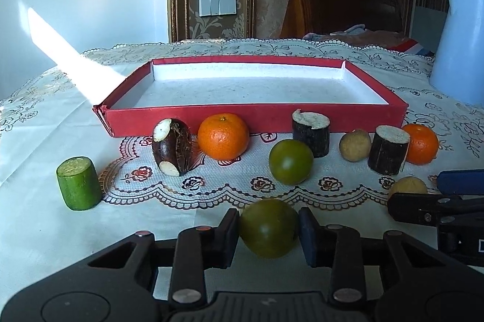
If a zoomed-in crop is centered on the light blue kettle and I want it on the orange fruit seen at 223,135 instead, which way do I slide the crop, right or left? left
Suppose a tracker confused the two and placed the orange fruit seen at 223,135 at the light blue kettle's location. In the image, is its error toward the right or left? right
